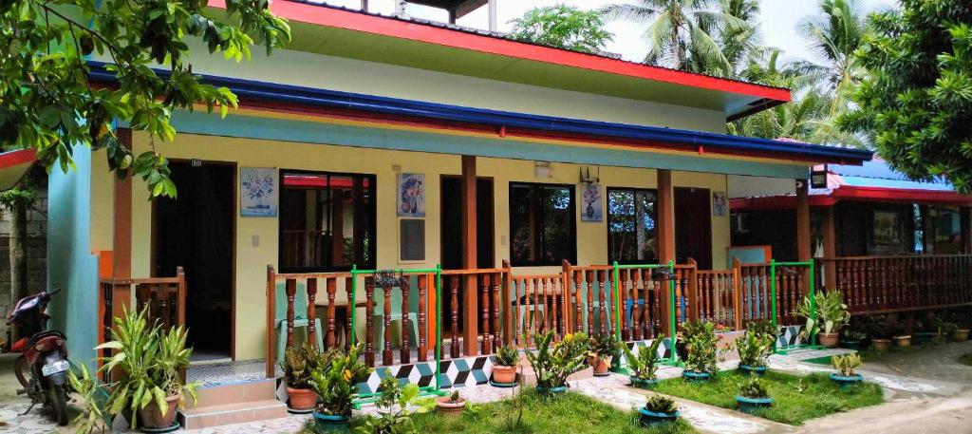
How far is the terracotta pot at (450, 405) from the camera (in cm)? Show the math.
Opposite edges: (436, 405), (465, 405)
Real size: about 25.8 cm
Size in pixels = 465 - 436 = 29 px
Focal length: about 710 px
Depth = focal length * real size / size in pixels = 710 * 25.8 / 29 = 631.7 cm
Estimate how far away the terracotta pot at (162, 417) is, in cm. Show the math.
Opposite edges: (139, 412), (177, 412)
Real size: about 30.3 cm
Size in pixels = 177 - 139 = 38 px
Depth = focal length * real size / size in pixels = 710 * 30.3 / 38 = 566.1 cm
